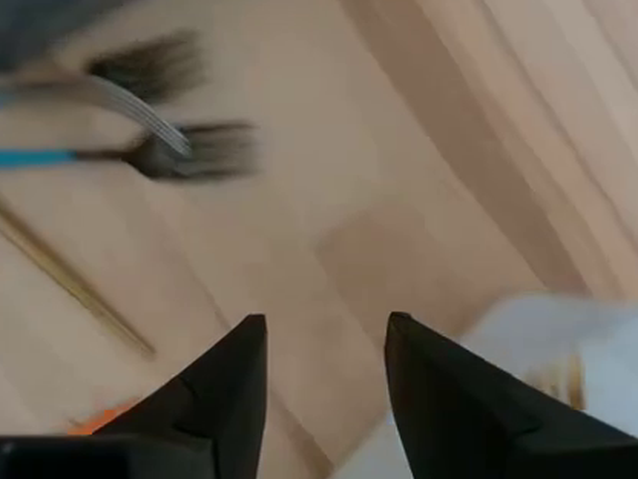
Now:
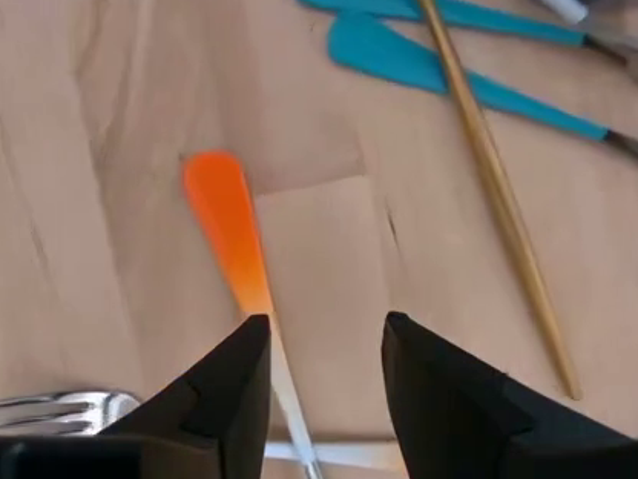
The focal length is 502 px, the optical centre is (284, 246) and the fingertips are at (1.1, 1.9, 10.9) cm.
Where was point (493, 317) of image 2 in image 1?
[64, 320]
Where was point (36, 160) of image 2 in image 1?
out of view
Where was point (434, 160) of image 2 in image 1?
out of view
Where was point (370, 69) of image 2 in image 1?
out of view
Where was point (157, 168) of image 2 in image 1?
out of view
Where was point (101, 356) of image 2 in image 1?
out of view
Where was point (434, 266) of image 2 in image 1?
[2, 301]
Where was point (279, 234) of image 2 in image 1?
out of view
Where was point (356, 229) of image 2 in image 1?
out of view
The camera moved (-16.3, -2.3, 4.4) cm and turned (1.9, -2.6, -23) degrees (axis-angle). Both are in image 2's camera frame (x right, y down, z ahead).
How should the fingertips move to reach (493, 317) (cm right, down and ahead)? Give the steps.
Match in image 1: (64, 320)
Lens distortion: small
Corrected for the turn = (64, 320) rotated by (-1.9, 2.6, 23) degrees = (75, 249)
Parallax in x = 75 - 493 = -418 px
Pixels from centre = 75 - 284 = -209 px
Depth = (focal length * move right - pixels from centre * move ahead) / parallax = (502 * (-16.3) - (-209) * 4.4) / (-418) = (-8182.6 - (-919.6)) / (-418) = -7263 / (-418) = 17.4 cm
Right of the camera = (x - centre x) * depth / focal length = (493 - 284) * 17.4 / 502 = 7.2 cm
Down from the camera = (y - centre y) * depth / focal length = (317 - 246) * 17.4 / 502 = 2.5 cm
Offset = (right, down, depth) - fingertips = (7.2, 2.5, 17.4) - (1.1, 1.9, 10.9) = (6.1, 0.6, 6.5) cm
Between the fingers? no
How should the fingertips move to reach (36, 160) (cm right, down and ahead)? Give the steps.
Match in image 1: out of view, so can't triangulate
Depth: about 17.3 cm
Right of the camera = (x - centre x) * depth / focal length = (36 - 284) * 17.3 / 502 = -8.5 cm
Down from the camera = (y - centre y) * depth / focal length = (160 - 246) * 17.3 / 502 = -3.0 cm
Offset = (right, down, depth) - fingertips = (-8.5, -3.0, 17.3) - (1.1, 1.9, 10.9) = (-9.6, -4.9, 6.4) cm
Between the fingers? no
